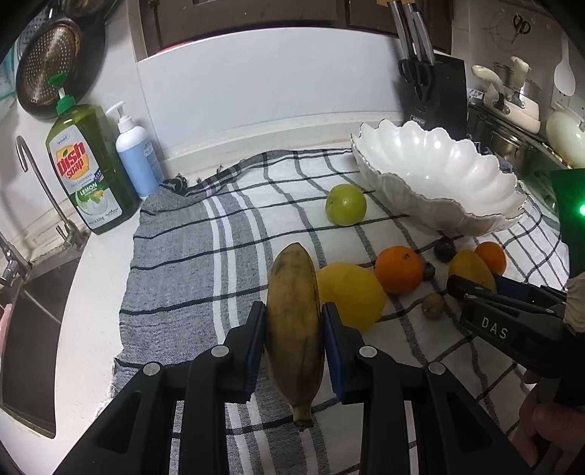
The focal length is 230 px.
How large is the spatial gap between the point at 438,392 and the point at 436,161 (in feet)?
1.40

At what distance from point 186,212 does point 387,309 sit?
0.963 ft

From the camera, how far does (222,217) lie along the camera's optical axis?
0.30m

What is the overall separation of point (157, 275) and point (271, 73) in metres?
0.37

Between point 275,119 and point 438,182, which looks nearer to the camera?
point 438,182

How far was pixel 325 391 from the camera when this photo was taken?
0.486ft

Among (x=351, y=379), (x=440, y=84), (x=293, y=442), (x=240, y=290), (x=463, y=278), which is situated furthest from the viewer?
(x=440, y=84)

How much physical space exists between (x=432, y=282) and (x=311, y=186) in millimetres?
214

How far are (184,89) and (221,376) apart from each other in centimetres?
42.7

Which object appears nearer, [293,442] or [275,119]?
[293,442]

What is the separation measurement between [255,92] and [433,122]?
344 mm

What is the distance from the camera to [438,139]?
1.166ft

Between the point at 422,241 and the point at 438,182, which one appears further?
the point at 438,182

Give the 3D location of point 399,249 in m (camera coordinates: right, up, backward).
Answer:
(0.097, -0.010, -0.195)

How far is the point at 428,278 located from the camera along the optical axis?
0.678 ft

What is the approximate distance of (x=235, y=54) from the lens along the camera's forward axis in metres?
0.30

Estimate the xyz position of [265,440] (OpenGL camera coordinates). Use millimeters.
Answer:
(-20, -149, -121)

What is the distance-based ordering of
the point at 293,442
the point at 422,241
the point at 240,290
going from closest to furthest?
the point at 293,442 < the point at 240,290 < the point at 422,241

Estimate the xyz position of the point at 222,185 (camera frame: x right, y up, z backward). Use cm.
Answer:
(-10.9, 8.2, -34.7)

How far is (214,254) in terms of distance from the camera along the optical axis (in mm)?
257

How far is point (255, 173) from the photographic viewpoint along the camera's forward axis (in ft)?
1.24

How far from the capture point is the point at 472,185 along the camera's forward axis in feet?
1.02

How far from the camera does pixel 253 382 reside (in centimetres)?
6.9
